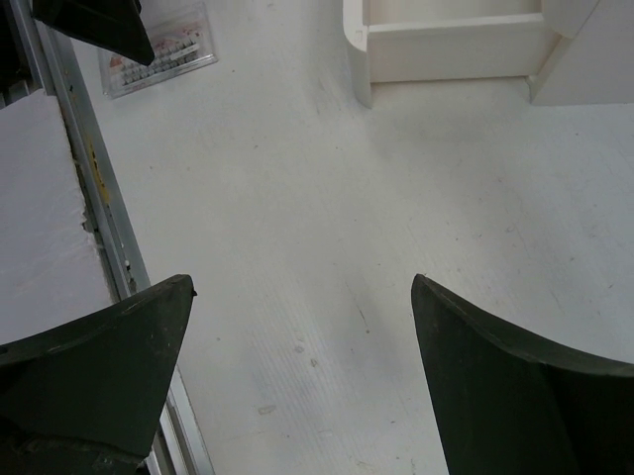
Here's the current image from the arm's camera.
[request] The point at (216, 87) or the point at (477, 150): which one is nearer the camera?
[reply] the point at (477, 150)
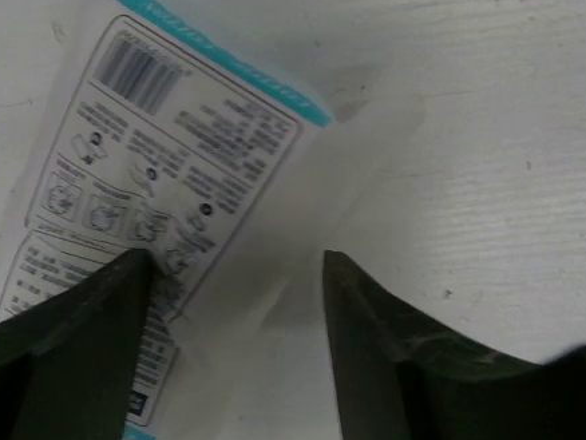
[request] The point at (154, 185) or the point at (276, 381): which one is nearer the camera?
[reply] the point at (154, 185)
